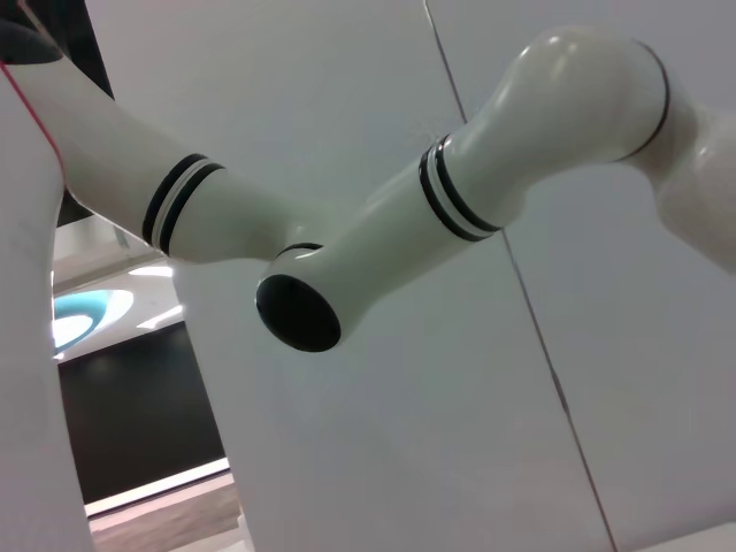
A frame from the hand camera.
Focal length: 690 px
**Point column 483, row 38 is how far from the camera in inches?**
31.3

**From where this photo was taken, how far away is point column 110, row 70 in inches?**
33.9

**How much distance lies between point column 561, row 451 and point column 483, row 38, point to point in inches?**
18.9

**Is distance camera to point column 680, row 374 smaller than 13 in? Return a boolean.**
false

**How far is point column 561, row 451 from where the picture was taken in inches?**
31.8

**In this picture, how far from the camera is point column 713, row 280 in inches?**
30.8

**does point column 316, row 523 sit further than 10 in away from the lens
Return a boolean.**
true

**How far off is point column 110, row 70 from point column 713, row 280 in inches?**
29.5

